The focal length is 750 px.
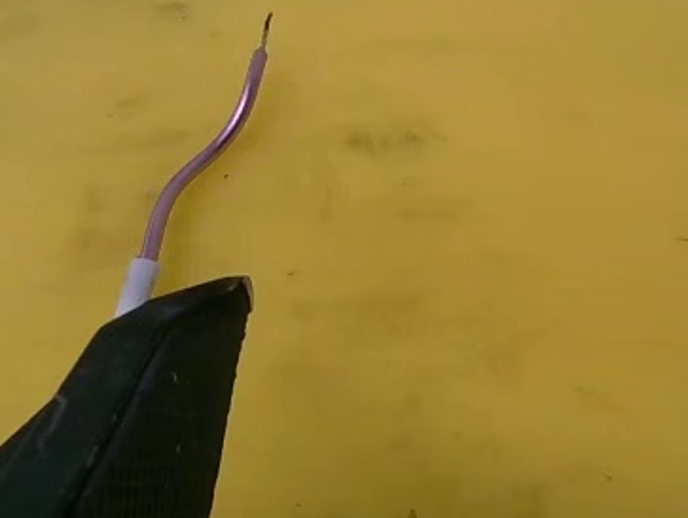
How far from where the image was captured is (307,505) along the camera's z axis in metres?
0.120

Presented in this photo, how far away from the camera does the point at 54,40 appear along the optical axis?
178 millimetres

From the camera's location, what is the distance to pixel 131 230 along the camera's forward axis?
150 mm

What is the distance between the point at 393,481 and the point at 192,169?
74mm

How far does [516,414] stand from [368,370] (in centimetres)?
2.7

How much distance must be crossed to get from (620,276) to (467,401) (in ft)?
0.128

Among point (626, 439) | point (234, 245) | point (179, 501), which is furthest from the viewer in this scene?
point (234, 245)

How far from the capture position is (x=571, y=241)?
141 mm

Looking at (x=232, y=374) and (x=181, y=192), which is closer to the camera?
(x=232, y=374)

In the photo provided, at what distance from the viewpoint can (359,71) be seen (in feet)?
0.549

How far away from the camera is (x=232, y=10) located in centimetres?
18.0

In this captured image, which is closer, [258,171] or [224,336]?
[224,336]

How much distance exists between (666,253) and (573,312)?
2.4 cm

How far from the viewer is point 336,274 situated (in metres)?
0.142

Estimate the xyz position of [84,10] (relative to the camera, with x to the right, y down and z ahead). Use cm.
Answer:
(-6.2, -5.9, 18.3)

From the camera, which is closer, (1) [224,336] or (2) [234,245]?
(1) [224,336]

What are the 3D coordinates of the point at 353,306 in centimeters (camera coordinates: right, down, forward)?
(0.2, 0.9, 13.8)

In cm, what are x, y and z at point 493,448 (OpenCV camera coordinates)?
(2.5, 3.2, 12.3)

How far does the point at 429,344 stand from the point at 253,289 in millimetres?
34

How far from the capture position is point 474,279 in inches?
5.48

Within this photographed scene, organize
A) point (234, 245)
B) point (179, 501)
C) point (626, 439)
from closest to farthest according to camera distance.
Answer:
point (179, 501) < point (626, 439) < point (234, 245)

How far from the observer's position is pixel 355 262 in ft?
0.468
